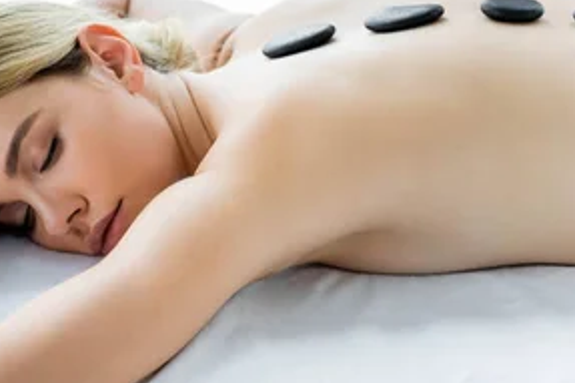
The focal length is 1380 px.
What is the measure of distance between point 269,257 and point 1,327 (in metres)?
0.24

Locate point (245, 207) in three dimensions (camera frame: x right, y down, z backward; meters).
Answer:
(-0.04, 0.01, -1.21)

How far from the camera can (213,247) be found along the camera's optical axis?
1.18m

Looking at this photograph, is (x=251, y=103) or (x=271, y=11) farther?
(x=271, y=11)

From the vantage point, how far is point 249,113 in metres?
1.29

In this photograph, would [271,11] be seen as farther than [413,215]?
Yes

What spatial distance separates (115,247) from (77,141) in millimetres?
123

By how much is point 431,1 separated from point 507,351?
1.46ft

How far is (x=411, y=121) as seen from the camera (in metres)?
1.28

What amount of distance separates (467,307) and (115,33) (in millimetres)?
453

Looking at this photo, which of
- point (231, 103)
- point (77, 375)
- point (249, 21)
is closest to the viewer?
point (77, 375)

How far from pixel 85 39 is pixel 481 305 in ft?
1.54

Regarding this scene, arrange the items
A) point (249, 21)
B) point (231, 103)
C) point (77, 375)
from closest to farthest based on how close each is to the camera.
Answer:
1. point (77, 375)
2. point (231, 103)
3. point (249, 21)

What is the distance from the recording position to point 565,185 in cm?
130

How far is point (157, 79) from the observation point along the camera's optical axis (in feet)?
4.63

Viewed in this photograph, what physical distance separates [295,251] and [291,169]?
0.08 m

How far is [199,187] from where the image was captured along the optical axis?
122 cm

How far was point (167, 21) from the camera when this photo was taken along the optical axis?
163cm

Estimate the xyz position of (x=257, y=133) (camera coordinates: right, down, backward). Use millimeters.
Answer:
(-27, -53, -1253)

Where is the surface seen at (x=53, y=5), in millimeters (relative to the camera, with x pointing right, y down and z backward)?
(-244, -194, -1449)

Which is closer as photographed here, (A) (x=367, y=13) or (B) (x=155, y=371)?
(B) (x=155, y=371)

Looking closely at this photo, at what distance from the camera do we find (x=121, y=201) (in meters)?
1.32

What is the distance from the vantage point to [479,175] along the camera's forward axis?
4.22 ft
